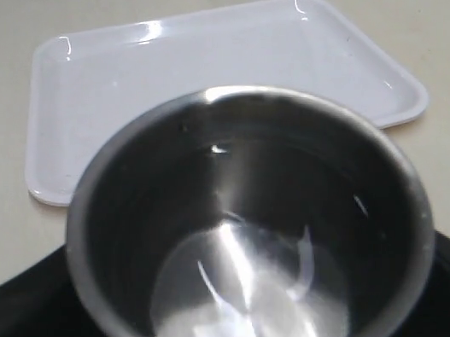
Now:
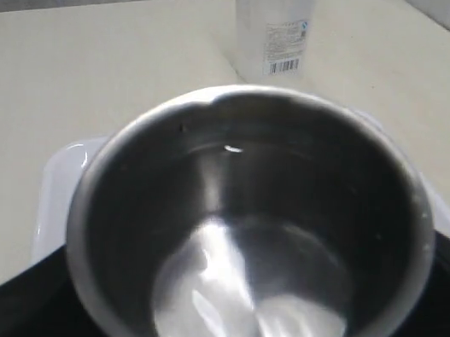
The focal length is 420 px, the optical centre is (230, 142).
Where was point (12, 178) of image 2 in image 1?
[4, 68]
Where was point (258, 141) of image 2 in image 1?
moved
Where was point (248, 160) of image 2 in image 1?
moved
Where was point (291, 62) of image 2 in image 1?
out of view
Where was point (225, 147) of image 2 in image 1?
moved
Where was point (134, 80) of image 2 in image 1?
out of view
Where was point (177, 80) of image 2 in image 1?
out of view
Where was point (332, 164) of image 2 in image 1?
on the gripper
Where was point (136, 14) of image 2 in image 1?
out of view
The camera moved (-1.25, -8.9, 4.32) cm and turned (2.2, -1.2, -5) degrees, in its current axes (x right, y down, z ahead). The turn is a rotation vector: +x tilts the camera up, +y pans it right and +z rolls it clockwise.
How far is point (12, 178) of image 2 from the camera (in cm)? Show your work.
In image 1: (4, 68)
Lens distortion: small
With the camera's turn undone = (4, 68) rotated by (-2.2, 1.2, 5) degrees = (23, 67)
Shift in y = 67 - 178 = -111 px
Pixels from centre = 67 - 142 = -75 px
Depth = (focal length * move down - pixels from centre * move ahead) / shift = (420 * (-8.9) - (-75) * 4.32) / (-111) = (-3738 - (-324)) / (-111) = -3414 / (-111) = 30.8 cm
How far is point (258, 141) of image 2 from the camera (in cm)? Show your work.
In image 1: it moved, so can't triangulate
Estimated depth: about 11.5 cm
